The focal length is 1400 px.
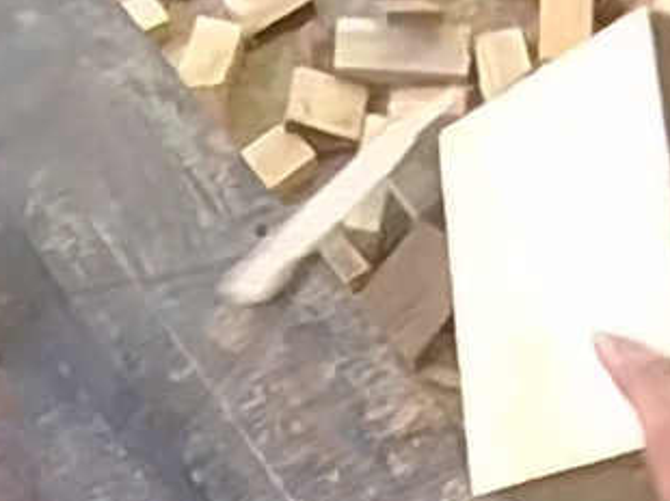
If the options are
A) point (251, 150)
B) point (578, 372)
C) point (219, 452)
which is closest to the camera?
point (578, 372)

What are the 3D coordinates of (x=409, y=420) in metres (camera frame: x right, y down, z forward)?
(0.037, 0.085, 0.703)

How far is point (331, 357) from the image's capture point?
0.724m

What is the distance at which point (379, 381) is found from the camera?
71.9 centimetres

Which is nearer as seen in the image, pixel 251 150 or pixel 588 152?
pixel 588 152

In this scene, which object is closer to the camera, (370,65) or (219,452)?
(219,452)

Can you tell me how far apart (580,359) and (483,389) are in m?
0.064

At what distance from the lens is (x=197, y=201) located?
774 mm

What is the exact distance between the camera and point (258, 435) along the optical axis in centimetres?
70.3

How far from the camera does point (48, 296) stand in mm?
744

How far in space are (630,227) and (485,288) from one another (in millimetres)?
87

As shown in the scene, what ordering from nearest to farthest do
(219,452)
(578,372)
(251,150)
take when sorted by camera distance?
1. (578,372)
2. (219,452)
3. (251,150)

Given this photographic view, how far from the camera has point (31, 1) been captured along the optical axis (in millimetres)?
846

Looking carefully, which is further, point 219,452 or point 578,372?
point 219,452

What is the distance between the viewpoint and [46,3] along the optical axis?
84.4 centimetres

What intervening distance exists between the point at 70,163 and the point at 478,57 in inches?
48.29

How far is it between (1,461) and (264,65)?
1312 mm

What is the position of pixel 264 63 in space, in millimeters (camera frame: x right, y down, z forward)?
(-98, -257, 1962)

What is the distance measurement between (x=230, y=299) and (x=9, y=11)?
24.2 centimetres

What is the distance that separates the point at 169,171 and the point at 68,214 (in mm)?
61

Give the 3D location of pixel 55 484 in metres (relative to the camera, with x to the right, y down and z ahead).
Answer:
(-0.140, 0.117, 0.692)

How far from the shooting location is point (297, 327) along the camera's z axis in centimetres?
73.3

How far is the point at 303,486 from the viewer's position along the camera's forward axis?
69.0 cm
